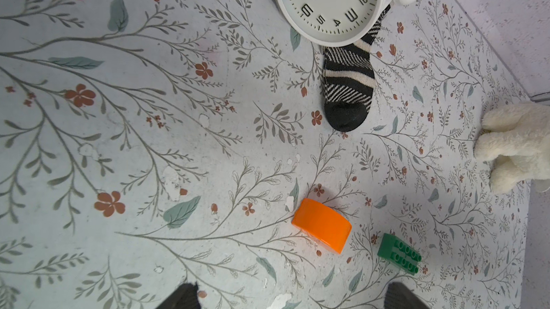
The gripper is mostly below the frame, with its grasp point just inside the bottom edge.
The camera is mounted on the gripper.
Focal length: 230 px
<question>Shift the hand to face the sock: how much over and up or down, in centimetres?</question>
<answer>6.1 right, then 5.6 up</answer>
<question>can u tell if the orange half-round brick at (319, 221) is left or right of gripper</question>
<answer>right</answer>
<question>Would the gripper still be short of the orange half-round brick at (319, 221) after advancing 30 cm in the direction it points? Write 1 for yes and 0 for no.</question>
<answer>0</answer>
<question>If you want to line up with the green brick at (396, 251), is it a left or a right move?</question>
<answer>right</answer>
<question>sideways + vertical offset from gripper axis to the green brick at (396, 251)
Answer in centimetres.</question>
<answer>13.3 right, then 14.7 down</answer>
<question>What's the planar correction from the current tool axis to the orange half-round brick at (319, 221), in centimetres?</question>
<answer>2.1 right, then 6.3 down</answer>
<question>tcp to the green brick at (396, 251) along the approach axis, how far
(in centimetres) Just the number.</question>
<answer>16.3</answer>
